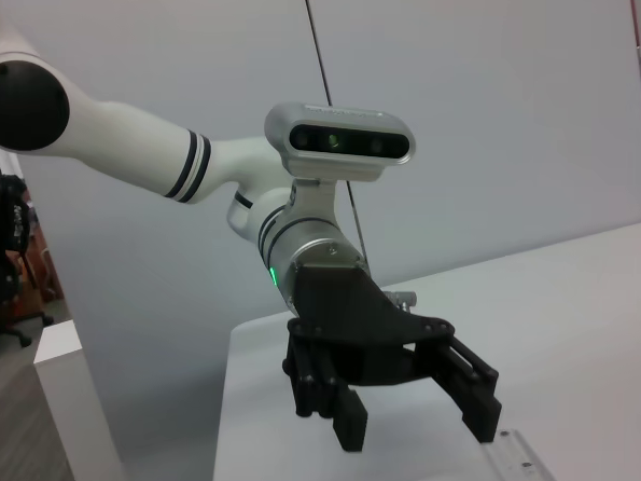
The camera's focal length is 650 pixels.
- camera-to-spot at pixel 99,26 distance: 30.9 inches
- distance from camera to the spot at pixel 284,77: 32.2 inches
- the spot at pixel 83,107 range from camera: 19.0 inches
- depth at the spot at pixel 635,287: 26.6 inches
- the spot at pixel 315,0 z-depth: 31.7 inches
